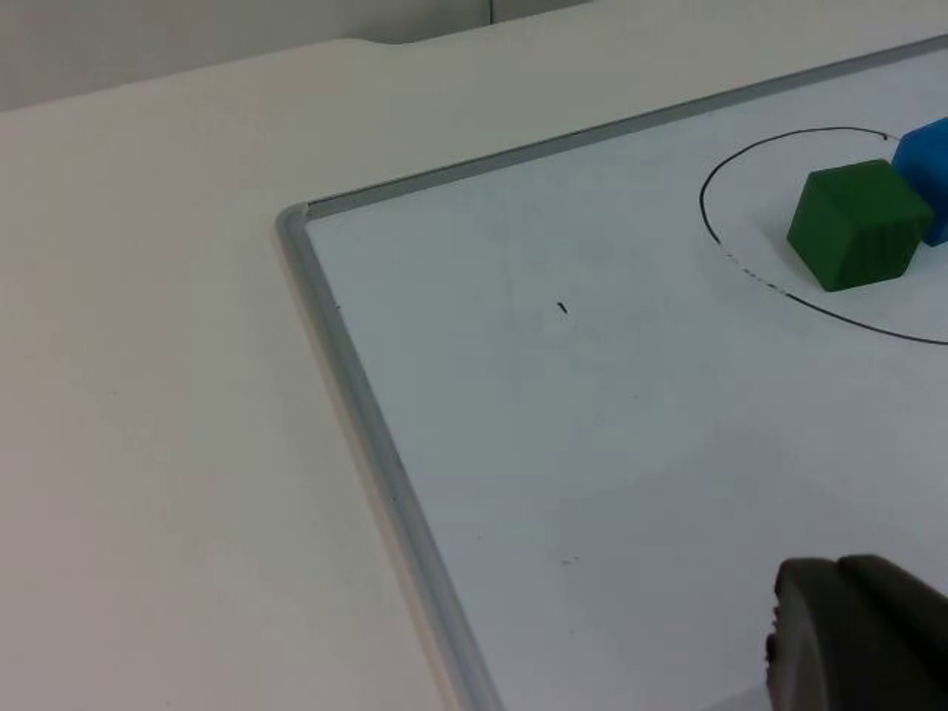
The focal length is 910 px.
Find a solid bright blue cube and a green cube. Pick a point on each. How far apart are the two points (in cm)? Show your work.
Solid bright blue cube: at (920, 162), depth ≈ 53.1 cm
Green cube: at (861, 221), depth ≈ 49.3 cm
Offset across the image ≈ 6.4 cm
Depth offset = 53.1 − 49.3 = 3.8 cm
Straight-line distance = √(offset across the image² + depth offset²) = √(6.4² + 3.8²) = 7.4 cm
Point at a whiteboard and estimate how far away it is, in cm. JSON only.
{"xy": [619, 411], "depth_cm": 47.5}
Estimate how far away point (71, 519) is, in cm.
43.9
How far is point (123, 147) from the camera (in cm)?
64.1
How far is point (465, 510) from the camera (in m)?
0.438
